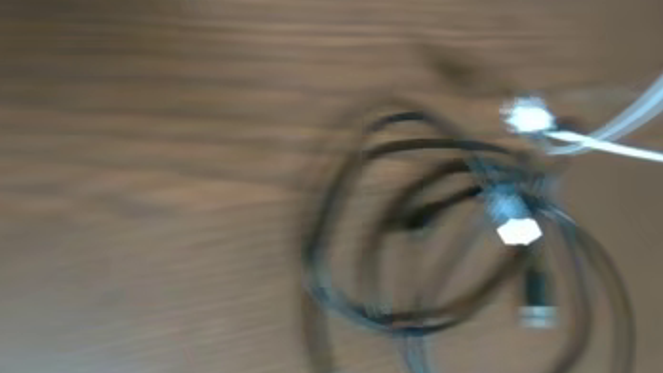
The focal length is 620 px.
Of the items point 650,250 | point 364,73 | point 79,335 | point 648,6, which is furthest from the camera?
point 648,6

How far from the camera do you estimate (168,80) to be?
288 millimetres

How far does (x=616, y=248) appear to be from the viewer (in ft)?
1.392

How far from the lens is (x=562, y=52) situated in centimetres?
42.4

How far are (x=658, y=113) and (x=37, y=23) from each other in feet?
1.368

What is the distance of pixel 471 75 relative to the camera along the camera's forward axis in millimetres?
381

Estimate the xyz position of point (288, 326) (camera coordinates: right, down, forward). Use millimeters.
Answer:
(-21, 69, 299)

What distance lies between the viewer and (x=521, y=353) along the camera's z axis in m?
0.371

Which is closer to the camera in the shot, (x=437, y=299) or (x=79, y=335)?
(x=79, y=335)

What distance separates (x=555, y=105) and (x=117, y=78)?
0.277m

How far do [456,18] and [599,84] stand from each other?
0.416ft

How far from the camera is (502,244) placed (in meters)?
0.375

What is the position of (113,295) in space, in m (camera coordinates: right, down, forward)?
(-0.095, 0.048, 0.262)

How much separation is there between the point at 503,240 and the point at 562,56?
0.450ft

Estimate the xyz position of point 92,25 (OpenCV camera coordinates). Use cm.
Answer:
(-10.6, -7.1, 27.5)

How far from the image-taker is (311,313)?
30.7cm

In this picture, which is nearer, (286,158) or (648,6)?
(286,158)

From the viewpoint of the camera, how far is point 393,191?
0.341 meters

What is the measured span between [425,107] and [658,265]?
0.222 m

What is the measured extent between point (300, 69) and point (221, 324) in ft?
0.443

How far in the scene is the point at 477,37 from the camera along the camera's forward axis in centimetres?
38.8

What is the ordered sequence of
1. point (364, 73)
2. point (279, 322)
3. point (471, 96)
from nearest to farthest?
point (279, 322) → point (364, 73) → point (471, 96)

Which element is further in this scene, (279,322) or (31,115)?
(279,322)
